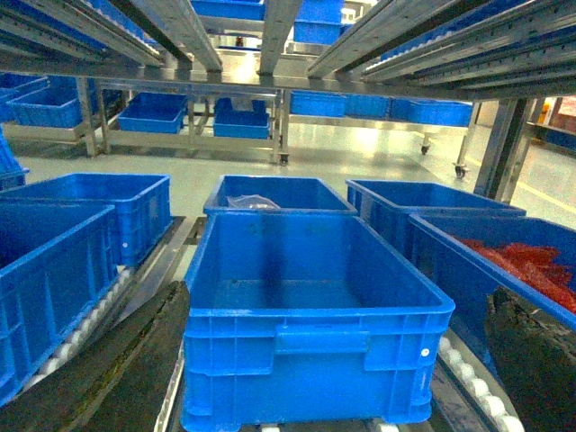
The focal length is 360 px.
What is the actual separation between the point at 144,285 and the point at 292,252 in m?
0.33

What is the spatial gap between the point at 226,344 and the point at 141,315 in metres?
0.33

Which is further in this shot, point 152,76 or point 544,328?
point 152,76

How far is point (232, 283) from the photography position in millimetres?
801

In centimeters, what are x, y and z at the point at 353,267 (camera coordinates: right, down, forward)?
(13.1, 9.8, 79.5)

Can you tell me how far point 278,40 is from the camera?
1.973 feet

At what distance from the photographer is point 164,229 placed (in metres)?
1.10

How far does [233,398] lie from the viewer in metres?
0.42

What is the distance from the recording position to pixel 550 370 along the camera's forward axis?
0.243ft

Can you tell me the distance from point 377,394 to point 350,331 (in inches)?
4.53

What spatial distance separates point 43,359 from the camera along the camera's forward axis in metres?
0.52

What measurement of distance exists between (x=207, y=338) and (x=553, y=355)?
357mm

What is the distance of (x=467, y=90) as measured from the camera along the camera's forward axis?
3.375 ft

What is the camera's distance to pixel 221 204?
3.157ft

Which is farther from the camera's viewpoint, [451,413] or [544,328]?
[451,413]

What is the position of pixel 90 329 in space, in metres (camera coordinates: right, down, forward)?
(-0.360, 0.190, 0.642)

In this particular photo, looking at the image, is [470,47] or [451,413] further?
[470,47]

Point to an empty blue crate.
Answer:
(315,306)
